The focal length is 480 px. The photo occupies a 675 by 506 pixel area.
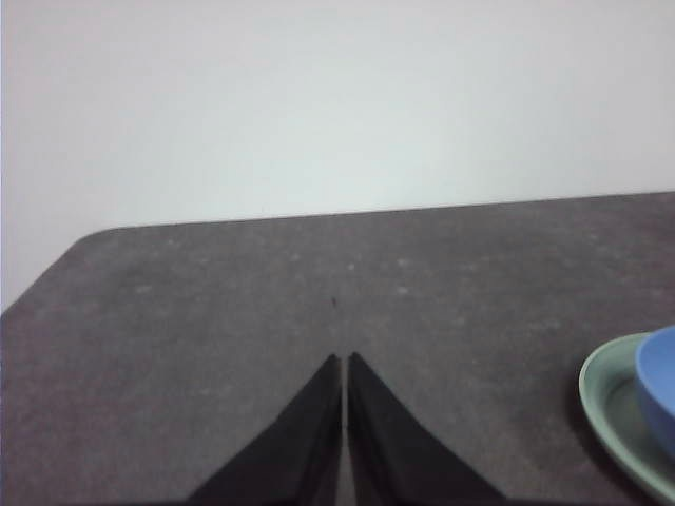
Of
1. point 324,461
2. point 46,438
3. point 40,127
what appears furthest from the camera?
point 40,127

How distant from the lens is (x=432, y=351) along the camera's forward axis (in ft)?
1.371

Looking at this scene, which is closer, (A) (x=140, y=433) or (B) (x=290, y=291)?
(A) (x=140, y=433)

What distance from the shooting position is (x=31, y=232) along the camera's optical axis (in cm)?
70.0

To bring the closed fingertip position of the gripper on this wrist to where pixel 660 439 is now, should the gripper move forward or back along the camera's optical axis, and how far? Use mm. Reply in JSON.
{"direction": "forward", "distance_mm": 158}

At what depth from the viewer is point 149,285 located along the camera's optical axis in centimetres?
54.3

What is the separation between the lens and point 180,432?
33.8 centimetres

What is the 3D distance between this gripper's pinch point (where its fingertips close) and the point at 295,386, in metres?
0.270

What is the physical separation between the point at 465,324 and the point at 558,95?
0.439m

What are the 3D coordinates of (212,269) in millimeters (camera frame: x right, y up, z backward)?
(-160, -19, -577)

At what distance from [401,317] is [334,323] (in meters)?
0.065

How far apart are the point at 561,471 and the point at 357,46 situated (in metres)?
0.559

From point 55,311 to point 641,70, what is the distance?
2.729ft

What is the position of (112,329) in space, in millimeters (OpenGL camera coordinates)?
(-223, -73, -461)

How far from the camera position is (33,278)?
72.6 cm

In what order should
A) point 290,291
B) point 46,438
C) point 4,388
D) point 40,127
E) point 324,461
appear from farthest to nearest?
point 40,127 → point 290,291 → point 4,388 → point 46,438 → point 324,461

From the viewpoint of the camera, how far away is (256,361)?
0.410 meters

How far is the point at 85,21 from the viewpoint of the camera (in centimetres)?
61.0

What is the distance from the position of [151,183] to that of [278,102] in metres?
0.218

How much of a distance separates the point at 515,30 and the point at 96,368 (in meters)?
0.655

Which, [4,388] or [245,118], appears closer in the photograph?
[4,388]

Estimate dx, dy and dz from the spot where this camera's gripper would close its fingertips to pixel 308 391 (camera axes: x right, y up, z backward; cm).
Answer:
(-0.9, 0.1, 2.3)

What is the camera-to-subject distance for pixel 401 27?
2.132ft

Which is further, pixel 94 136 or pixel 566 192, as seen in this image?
pixel 566 192

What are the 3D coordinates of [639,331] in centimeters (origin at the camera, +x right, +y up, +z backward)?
(26.7, -7.1, -43.8)

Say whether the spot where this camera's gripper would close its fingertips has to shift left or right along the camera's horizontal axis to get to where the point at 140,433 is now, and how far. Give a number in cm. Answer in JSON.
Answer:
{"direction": "left", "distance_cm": 14.4}

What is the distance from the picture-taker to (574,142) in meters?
0.740
